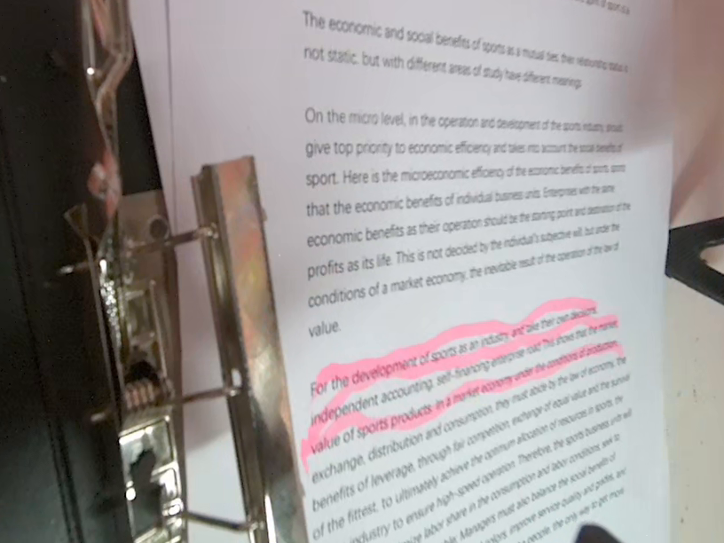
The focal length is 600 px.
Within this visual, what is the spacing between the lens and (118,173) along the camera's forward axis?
0.328ft

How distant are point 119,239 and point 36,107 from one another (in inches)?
0.99

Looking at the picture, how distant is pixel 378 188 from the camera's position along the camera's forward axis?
0.493 feet

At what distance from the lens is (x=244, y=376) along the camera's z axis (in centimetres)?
10.1

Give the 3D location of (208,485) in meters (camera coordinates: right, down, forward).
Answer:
(-0.033, 0.042, 0.123)

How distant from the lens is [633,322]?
25.5cm

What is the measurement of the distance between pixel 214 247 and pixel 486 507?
0.447 feet

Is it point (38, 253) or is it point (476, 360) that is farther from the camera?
point (476, 360)

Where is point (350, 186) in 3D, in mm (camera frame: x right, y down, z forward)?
(-4, -19, 144)

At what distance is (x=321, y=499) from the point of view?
0.482ft

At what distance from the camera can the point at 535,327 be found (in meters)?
0.206

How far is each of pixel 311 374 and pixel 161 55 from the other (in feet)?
0.244

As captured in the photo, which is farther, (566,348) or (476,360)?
(566,348)

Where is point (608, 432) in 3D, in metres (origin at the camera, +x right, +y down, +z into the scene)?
(0.089, 0.055, 0.248)

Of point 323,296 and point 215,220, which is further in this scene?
point 323,296

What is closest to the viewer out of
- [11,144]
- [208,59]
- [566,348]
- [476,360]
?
[11,144]

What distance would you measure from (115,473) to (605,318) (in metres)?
0.187

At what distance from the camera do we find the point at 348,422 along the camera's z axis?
0.494ft

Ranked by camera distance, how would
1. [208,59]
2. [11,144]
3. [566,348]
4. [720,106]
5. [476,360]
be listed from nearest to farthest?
[11,144] < [208,59] < [476,360] < [566,348] < [720,106]

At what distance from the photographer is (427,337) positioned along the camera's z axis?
168mm

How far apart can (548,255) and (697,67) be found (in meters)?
0.131

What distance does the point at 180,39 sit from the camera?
0.356ft

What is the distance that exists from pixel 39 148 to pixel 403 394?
0.355 ft
